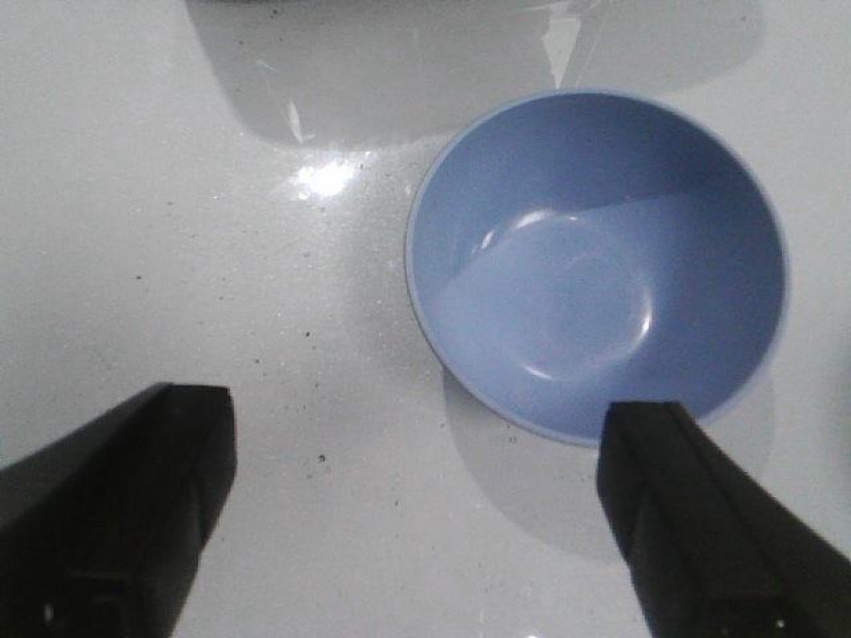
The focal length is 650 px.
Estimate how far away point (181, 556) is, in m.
0.082
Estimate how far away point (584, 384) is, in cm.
27.3
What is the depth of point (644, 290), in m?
0.283
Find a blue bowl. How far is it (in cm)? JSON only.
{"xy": [595, 262], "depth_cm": 28.7}
